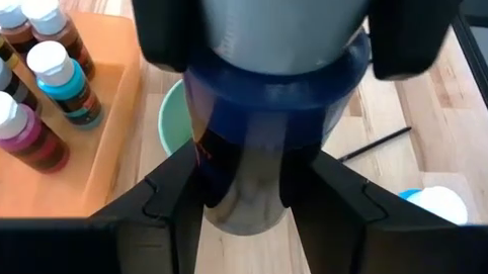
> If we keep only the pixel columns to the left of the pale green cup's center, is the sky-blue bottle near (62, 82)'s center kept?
yes
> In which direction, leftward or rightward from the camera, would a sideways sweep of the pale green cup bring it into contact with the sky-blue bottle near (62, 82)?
leftward
